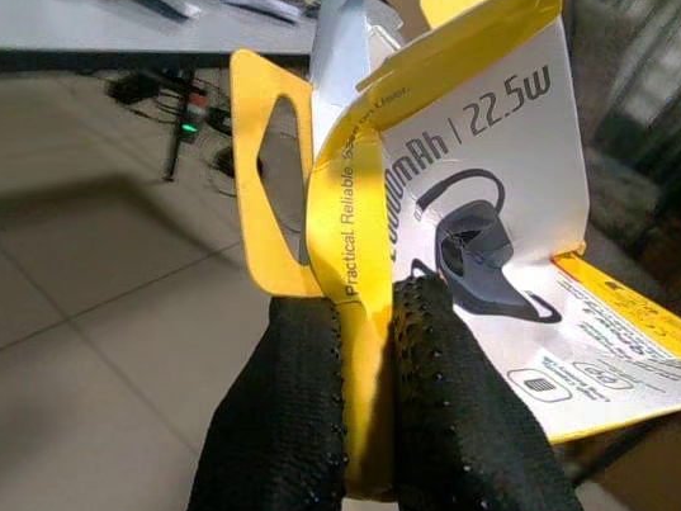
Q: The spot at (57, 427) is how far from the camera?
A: 86.8 centimetres
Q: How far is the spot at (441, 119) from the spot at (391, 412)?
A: 7.7 centimetres
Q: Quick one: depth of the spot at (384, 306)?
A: 8.6 centimetres
